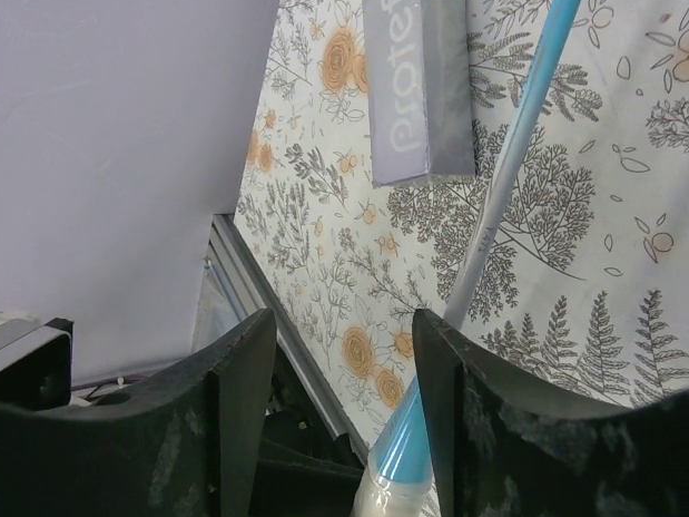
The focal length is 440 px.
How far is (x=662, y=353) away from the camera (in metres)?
0.167

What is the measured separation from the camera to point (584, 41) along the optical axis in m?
0.183

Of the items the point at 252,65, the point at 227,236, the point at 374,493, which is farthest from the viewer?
the point at 227,236

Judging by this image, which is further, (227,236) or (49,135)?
(227,236)

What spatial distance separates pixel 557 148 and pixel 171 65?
388mm

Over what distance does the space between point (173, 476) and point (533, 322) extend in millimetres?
189

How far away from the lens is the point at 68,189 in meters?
0.463

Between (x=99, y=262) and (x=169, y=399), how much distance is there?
0.537 metres

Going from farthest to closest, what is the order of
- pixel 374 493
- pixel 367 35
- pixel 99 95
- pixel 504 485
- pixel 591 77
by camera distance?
pixel 99 95, pixel 367 35, pixel 591 77, pixel 374 493, pixel 504 485

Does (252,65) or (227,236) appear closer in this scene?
(252,65)

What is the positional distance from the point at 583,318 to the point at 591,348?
0.044 ft

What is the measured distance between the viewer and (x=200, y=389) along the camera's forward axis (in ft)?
0.266

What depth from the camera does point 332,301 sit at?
35.8cm

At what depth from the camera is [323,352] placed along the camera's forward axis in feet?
1.231

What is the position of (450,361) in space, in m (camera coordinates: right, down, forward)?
(0.023, 0.023, 0.096)

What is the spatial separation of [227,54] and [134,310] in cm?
36.8

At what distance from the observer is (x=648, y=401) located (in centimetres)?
17.3

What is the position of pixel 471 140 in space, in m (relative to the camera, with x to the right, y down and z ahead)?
(0.067, -0.062, 0.229)

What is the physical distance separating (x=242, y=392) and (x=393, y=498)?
0.278ft

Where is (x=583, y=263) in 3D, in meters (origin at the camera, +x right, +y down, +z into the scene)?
(0.105, 0.002, 0.190)

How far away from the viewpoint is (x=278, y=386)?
427 millimetres

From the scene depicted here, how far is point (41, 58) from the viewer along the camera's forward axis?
1.252 ft

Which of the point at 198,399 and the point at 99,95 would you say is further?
the point at 99,95
